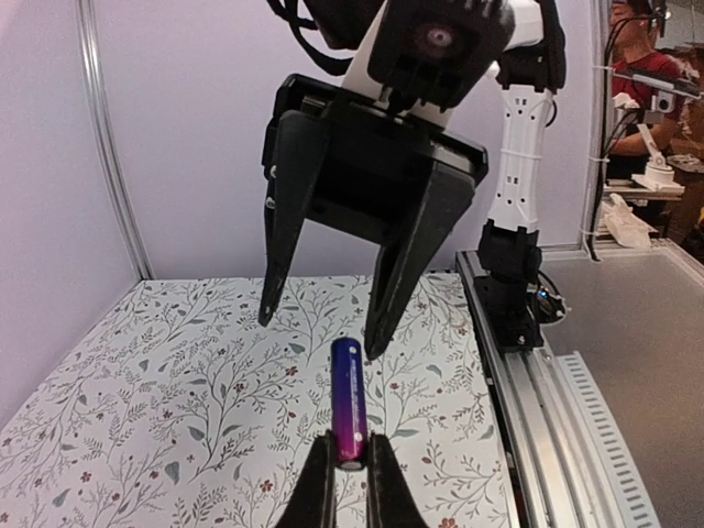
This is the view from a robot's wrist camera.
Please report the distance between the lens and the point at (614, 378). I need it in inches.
15.3 inches.
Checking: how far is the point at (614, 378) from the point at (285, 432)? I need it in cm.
42.1 centimetres.
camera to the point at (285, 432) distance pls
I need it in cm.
39.8 centimetres.
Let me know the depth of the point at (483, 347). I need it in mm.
508 millimetres.
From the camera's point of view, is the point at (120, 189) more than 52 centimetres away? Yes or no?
Yes.
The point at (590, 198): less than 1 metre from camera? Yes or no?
Yes.
